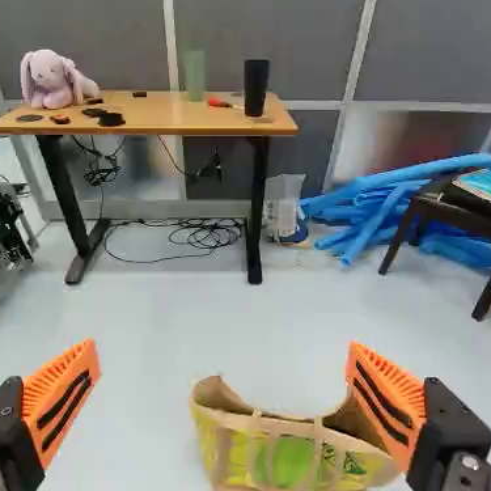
What is the depth value of the plush rabbit? ~1133 millimeters
What is the real-world size of the plush rabbit at its longest? ~248 millimeters
